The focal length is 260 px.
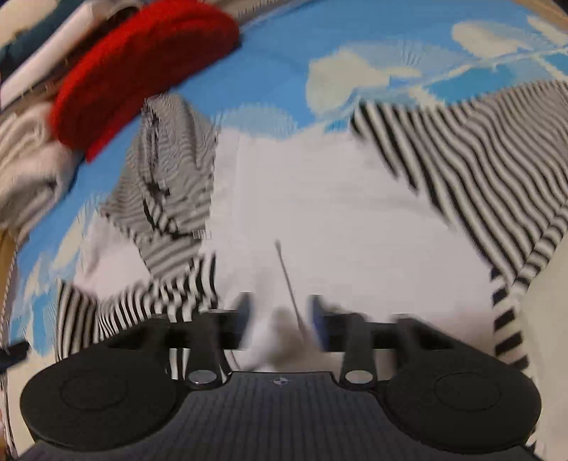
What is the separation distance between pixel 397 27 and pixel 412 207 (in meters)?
0.413

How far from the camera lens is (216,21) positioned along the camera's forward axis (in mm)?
471

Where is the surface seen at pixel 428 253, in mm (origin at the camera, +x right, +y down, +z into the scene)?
(111, 11, 178)

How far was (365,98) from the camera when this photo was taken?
11.03 inches

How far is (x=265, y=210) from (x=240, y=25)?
0.787m

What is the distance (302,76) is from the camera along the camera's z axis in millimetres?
359

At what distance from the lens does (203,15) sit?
1.474ft

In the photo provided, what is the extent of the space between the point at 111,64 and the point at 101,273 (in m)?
0.498

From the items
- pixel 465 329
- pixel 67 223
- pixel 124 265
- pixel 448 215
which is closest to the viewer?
pixel 465 329

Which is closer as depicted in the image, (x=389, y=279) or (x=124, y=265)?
(x=389, y=279)

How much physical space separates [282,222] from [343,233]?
5.7 centimetres

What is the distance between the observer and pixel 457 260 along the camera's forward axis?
16.5 centimetres

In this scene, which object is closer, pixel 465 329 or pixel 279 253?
pixel 465 329

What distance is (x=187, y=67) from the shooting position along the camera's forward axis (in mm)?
549

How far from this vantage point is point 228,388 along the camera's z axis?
2.09 inches

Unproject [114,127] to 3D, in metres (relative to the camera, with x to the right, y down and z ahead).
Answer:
(-0.462, -0.309, 0.590)

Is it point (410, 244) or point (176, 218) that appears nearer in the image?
point (410, 244)

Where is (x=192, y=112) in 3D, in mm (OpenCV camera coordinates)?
(-156, -223, 417)

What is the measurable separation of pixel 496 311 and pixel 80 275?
1.836 feet

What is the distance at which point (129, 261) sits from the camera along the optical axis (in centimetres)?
31.2

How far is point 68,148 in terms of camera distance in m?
0.585

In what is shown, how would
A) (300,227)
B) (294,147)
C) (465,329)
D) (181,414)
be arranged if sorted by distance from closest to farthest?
(181,414) → (465,329) → (300,227) → (294,147)

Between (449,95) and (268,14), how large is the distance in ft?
2.342
